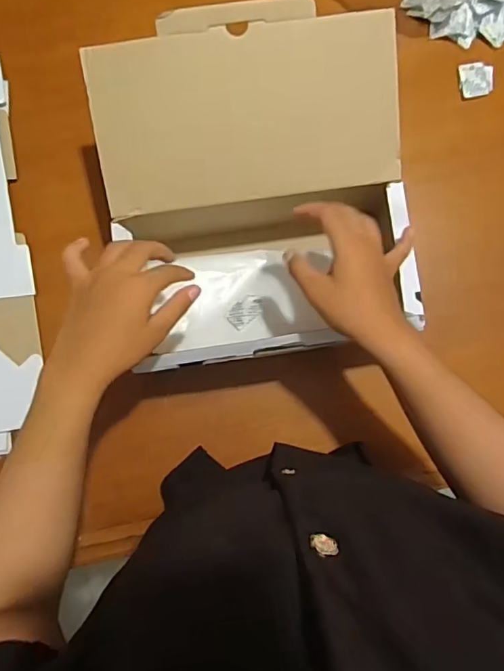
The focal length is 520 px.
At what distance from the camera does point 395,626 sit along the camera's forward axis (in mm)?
225

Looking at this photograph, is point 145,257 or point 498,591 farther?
point 145,257

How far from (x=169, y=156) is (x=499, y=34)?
416 mm

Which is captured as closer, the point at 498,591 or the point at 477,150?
the point at 498,591

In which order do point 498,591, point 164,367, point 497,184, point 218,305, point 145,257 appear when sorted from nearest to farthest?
point 498,591 → point 145,257 → point 164,367 → point 218,305 → point 497,184

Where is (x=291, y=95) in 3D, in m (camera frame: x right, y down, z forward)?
(0.036, -0.218, 0.482)

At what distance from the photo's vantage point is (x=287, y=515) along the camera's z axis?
0.29 metres

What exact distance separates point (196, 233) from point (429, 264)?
0.28 metres

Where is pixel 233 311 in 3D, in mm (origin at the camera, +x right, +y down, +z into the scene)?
(-20, -25, 549)

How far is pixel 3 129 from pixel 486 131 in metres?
0.55

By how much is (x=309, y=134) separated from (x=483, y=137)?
0.25m

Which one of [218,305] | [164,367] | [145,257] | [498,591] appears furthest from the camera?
[218,305]

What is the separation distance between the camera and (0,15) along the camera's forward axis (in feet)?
1.96

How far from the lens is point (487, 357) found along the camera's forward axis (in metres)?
0.62

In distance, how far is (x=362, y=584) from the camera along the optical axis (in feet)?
0.81

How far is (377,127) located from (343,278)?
0.17 metres

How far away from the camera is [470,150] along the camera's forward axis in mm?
617

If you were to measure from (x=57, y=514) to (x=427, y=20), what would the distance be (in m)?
0.65

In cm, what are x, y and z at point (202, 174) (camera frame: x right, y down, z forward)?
(-4.7, -15.2, 49.7)

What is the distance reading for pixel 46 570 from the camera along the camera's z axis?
1.175 ft

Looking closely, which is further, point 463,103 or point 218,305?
point 463,103

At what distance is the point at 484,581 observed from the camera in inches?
9.66

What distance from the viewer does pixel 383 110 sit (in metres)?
0.48
